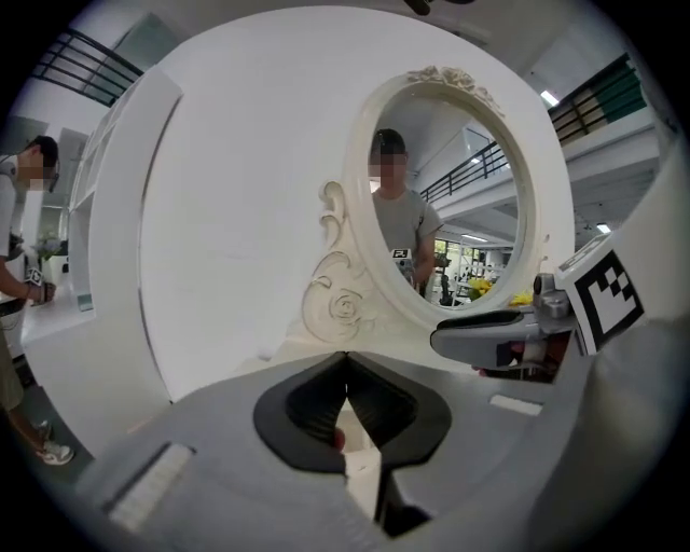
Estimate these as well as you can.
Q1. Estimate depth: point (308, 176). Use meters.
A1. 0.326m

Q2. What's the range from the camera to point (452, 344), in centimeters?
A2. 12.9cm

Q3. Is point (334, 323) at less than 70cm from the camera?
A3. yes

